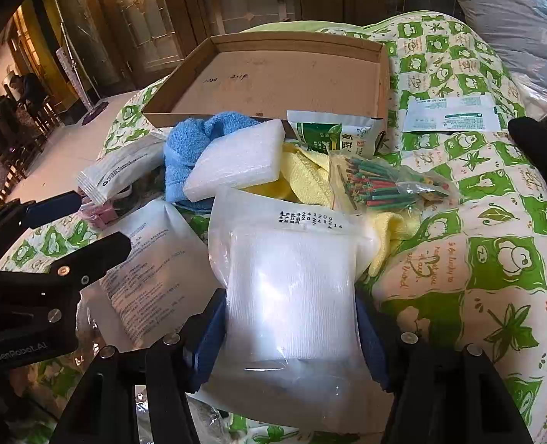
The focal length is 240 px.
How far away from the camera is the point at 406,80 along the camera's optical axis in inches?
10.09

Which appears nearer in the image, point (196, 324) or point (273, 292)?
point (196, 324)

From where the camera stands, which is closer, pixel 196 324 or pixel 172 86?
pixel 196 324

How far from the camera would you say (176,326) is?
0.138 m

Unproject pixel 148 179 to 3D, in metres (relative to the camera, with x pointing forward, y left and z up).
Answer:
(0.238, 0.140, 0.048)

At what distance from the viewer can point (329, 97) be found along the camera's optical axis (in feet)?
0.872

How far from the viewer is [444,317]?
2.98 inches

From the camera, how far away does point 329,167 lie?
15.9 centimetres

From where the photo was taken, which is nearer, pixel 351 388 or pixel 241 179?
pixel 351 388

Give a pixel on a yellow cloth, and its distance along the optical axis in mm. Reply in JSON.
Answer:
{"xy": [306, 180], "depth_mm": 160}

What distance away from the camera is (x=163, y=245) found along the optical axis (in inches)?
6.81

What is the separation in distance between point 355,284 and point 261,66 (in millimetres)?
344

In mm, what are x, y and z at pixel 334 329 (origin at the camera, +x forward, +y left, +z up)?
(94, -26, -47)

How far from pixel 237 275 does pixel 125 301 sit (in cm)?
10.3

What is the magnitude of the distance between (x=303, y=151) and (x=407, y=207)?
89mm

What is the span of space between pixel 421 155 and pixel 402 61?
0.192 metres

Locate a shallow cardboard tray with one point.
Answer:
[381,72]

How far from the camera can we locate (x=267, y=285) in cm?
11.0

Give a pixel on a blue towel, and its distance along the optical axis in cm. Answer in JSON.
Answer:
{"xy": [186, 141], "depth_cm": 20.2}

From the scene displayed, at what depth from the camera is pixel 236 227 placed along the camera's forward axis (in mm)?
133
